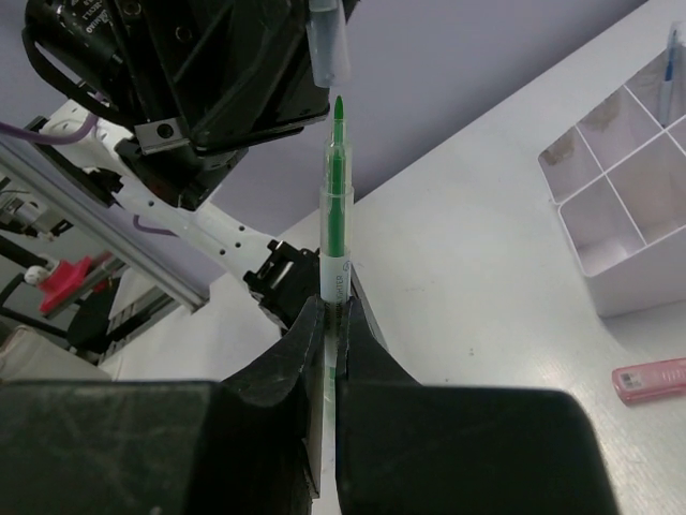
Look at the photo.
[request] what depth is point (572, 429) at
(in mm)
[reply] Roughly 31 mm.
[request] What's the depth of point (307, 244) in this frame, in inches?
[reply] Roughly 29.5 in.
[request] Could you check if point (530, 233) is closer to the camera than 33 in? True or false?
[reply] True.
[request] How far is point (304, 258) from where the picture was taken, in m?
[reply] Roughly 0.491 m.
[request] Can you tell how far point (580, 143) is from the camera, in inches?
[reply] Roughly 17.8 in.
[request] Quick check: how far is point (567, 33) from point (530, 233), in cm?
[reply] Roughly 47.0 cm.
